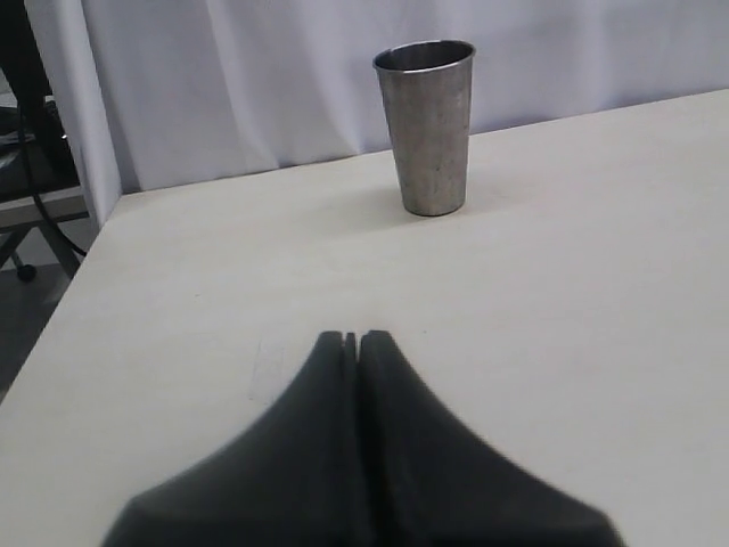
- Which is at a greater distance from the camera, pixel 551,185 or pixel 93,456? Tell me briefly.
- pixel 551,185
- what is distance of pixel 267,285 to the camera
No need to be exact. Tell me briefly.
- About 482 mm from the camera.
- Judging from the image, how far is pixel 398,119 from pixel 347,351? No need to be exact. Tell me briefly.
- 406 mm or so.
- Range to pixel 398,119? No need to be exact. Tell me briefly.
- 488 mm from the camera.
- Measure pixel 267,285 to pixel 109,144, straight line. No need to be exact. Tell me briefly.
- They're about 305 mm apart.
- Along the viewing direction, how far away is pixel 214,231? No need to be exact. Tell me briefly.
- Its depth is about 578 mm.
